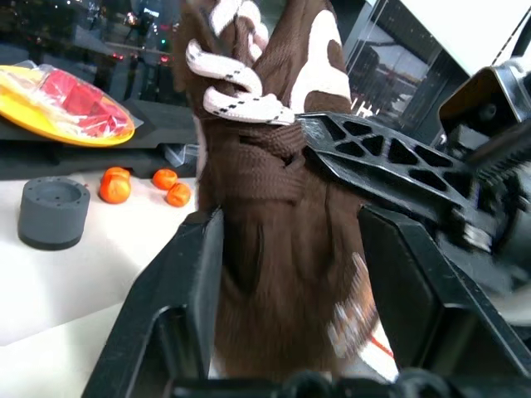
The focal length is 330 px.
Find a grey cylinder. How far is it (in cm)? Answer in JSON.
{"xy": [55, 212], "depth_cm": 32.6}
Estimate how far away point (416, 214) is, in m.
0.107
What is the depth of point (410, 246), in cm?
7.3
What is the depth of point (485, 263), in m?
0.110
